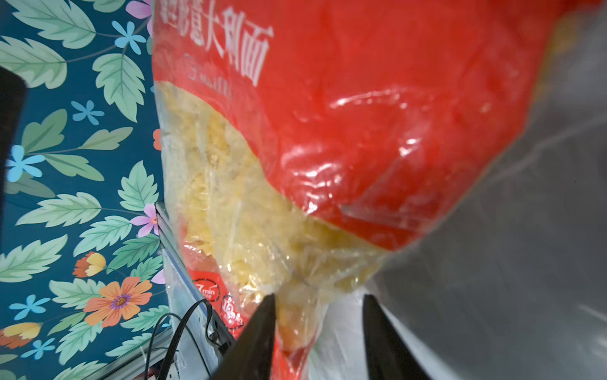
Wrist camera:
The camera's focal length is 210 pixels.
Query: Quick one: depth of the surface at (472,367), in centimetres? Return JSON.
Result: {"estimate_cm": 8.0}
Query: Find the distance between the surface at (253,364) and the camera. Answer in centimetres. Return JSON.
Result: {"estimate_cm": 6.5}
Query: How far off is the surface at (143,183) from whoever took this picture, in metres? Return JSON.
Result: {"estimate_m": 0.335}
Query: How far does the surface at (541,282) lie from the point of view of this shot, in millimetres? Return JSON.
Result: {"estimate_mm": 63}
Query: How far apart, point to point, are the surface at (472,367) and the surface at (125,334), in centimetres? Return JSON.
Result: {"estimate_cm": 57.5}
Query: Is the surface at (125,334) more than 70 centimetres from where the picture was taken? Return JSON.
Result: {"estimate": false}
